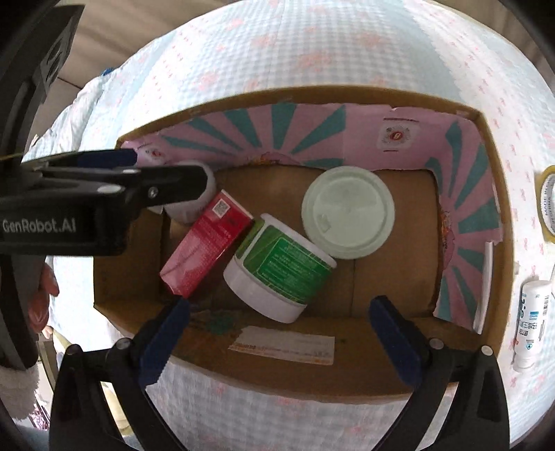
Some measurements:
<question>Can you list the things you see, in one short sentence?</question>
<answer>I see an open cardboard box holding a red carton, a green-labelled tub and pale round containers, on a patterned cloth with a few small items beside it.</answer>
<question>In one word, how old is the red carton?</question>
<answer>Unknown</answer>
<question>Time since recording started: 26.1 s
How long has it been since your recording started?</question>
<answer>It has been 26.1 seconds since the recording started.</answer>
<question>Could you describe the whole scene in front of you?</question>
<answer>An open cardboard box with a pink and teal patterned lining sits on a pale patterned cloth, with a small red carton and some round containers inside. Black gripper fingers reach in from the bottom of the view, and a black part marked GenRobot is at the left. A small white tube-like item and part of a round object lie off to the right.</answer>
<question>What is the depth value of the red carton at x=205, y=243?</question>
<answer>About 17.4 centimetres from the camera.</answer>
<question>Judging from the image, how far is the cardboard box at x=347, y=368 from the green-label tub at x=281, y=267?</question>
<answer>Roughly 7.3 centimetres in a straight line.</answer>
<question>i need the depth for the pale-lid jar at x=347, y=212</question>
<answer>I'd say 14.3 centimetres.</answer>
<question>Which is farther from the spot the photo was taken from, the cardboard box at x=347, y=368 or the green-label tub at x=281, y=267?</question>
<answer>The green-label tub is deeper.</answer>
